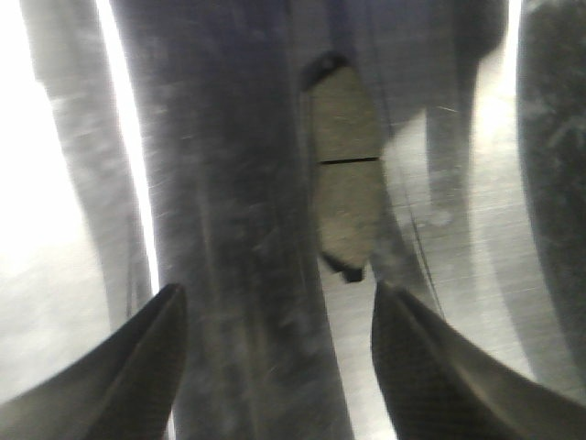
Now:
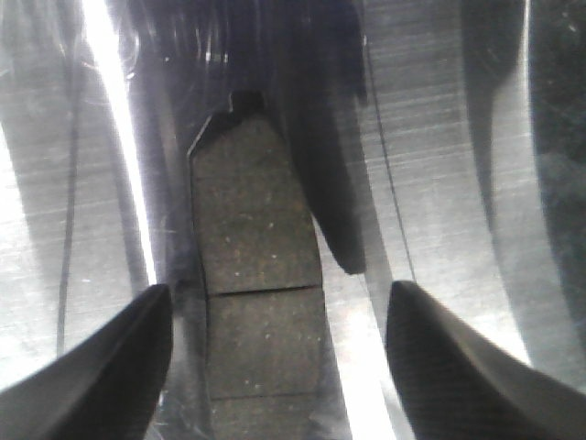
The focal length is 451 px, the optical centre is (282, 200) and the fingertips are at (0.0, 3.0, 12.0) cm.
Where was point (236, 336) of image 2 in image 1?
[333, 186]
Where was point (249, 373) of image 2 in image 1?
[340, 206]
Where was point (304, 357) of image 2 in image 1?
[372, 198]
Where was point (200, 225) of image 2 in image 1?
[313, 122]
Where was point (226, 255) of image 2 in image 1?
[328, 139]
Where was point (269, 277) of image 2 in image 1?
[352, 151]
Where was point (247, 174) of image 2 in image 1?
[341, 95]
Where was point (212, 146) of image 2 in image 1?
[323, 80]
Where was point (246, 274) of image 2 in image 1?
[339, 150]
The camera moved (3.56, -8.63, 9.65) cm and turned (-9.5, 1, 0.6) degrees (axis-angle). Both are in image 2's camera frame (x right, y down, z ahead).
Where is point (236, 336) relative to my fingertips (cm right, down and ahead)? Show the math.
Match in image 1: (333, 186)
Lens distortion: small
Without the rotation = (333, 186) rotated by (9.5, -1, -0.6) degrees = (325, 110)
Disparity in y = 110 − 336 = -226 px
Pixels from centre = 110 − 200 = -90 px
Depth = (focal length × move down − pixels from centre × move ahead) ÷ disparity = (451 × (-8.63) − (-90) × 9.65) ÷ (-226) = (-3892.13 − (-868.5)) ÷ (-226) = -3023.63 ÷ (-226) = 13.4 cm
Right of the camera = (x − centre x) × depth ÷ focal length = (236 − 282) × 13.4 ÷ 451 = -1.4 cm
Down from the camera = (y − centre y) × depth ÷ focal length = (336 − 200) × 13.4 ÷ 451 = 4.0 cm
From the fingertips = (right, down, depth) − fingertips = (-1.4, 4.0, 13.4) − (0.0, 3.0, 12.0) = (-1.4, 1.0, 1.4) cm
Is that point where the fingertips would close? maybe
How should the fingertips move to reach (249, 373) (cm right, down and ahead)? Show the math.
Match in image 1: (340, 206)
Lens distortion: small
Without the rotation = (340, 206) rotated by (9.5, -1, -0.6) degrees = (332, 130)
Disparity in y = 130 − 373 = -243 px
Pixels from centre = 130 − 200 = -70 px
Depth = (focal length × move down − pixels from centre × move ahead) ÷ disparity = (451 × (-8.63) − (-70) × 9.65) ÷ (-243) = (-3892.13 − (-675.5)) ÷ (-243) = -3216.63 ÷ (-243) = 13.2 cm
Right of the camera = (x − centre x) × depth ÷ focal length = (249 − 282) × 13.2 ÷ 451 = -1.0 cm
Down from the camera = (y − centre y) × depth ÷ focal length = (373 − 200) × 13.2 ÷ 451 = 5.1 cm
From the fingertips = (right, down, depth) − fingertips = (-1.0, 5.1, 13.2) − (0.0, 3.0, 12.0) = (-1.0, 2.1, 1.2) cm
Is that point where the fingertips would close? no
